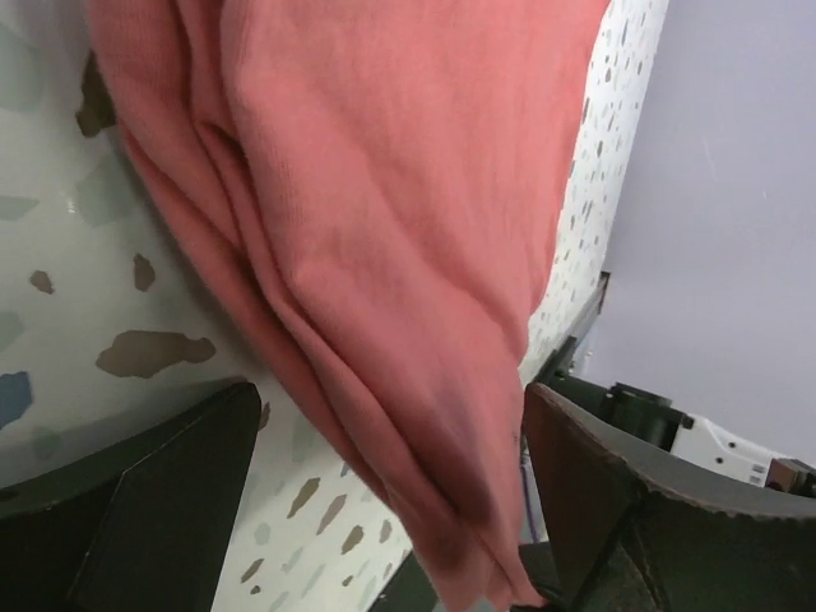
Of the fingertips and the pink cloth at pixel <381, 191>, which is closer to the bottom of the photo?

the fingertips

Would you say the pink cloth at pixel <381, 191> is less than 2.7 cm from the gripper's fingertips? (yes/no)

no

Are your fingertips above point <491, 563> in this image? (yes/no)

yes

